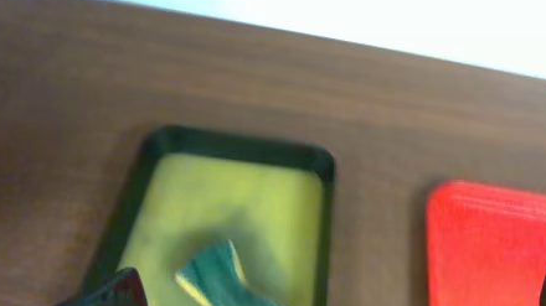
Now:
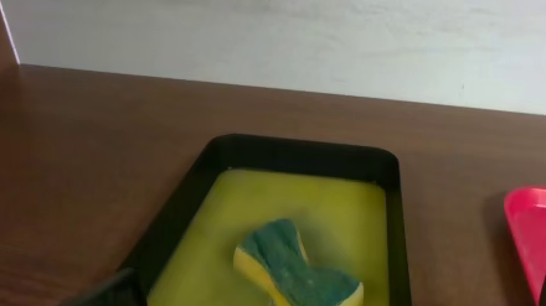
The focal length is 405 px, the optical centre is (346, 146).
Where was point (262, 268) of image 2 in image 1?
[200, 295]
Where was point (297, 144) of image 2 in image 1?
[236, 135]
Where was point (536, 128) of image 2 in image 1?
[484, 88]
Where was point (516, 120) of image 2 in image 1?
[467, 76]
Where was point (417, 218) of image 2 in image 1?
[349, 214]
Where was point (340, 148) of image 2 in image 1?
[280, 141]
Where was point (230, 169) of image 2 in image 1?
[167, 154]
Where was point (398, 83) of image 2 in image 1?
[353, 25]
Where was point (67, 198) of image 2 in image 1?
[0, 195]
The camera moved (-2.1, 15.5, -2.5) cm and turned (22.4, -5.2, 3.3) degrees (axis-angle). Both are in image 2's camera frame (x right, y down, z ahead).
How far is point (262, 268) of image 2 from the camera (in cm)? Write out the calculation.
Match in image 1: (200, 295)
Lens distortion: small
Corrected for the turn = (200, 295) rotated by (-22.4, 5.2, -3.3) degrees = (223, 519)
Disparity in y = 519 - 268 = 251 px
Pixels from centre = 519 - 146 = 373 px
Depth = (focal length × move down - pixels from centre × move ahead) / disparity = (405 × 15.5 - 373 × (-2.5)) / 251 = (6277.5 - (-932.5)) / 251 = 7210 / 251 = 28.7 cm
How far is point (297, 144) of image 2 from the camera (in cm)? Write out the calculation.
Match in image 1: (236, 135)
Lens distortion: small
Corrected for the turn = (236, 135) rotated by (-22.4, 5.2, -3.3) degrees = (273, 305)
Disparity in y = 305 - 144 = 161 px
Pixels from centre = 305 - 146 = 159 px
Depth = (focal length × move down - pixels from centre × move ahead) / disparity = (405 × 15.5 - 159 × (-2.5)) / 161 = (6277.5 - (-397.5)) / 161 = 6675 / 161 = 41.5 cm
